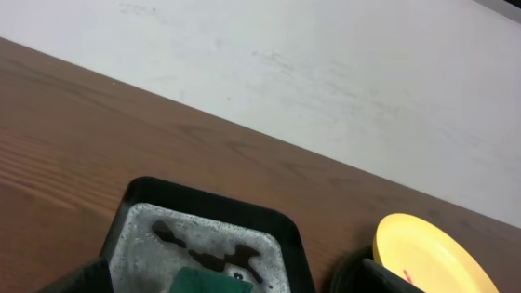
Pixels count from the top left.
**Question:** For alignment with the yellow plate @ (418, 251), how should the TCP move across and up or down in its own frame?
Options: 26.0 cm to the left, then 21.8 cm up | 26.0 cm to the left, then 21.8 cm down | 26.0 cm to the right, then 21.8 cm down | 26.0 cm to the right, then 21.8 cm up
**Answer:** 26.0 cm to the right, then 21.8 cm down

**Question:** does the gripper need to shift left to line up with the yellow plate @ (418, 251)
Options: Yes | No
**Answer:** No

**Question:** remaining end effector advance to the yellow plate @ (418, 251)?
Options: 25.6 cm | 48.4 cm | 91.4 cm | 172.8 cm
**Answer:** 25.6 cm

